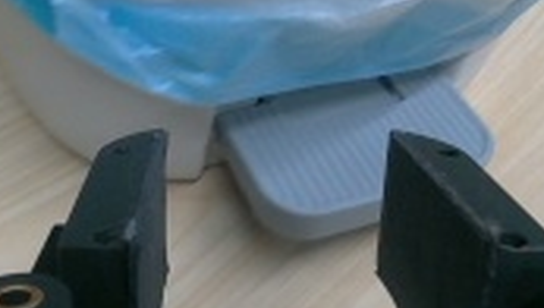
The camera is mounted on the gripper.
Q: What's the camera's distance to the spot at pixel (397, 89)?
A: I'd estimate 19.5 centimeters.
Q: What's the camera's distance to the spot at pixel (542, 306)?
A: I'd estimate 7.7 centimeters.
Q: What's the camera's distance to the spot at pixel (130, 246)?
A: I'd estimate 7.2 centimeters.
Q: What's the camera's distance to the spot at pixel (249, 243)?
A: I'd estimate 18.9 centimeters.
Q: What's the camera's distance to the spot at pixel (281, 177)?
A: I'd estimate 16.9 centimeters.
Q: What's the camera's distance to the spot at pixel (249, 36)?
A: I'd estimate 13.9 centimeters.
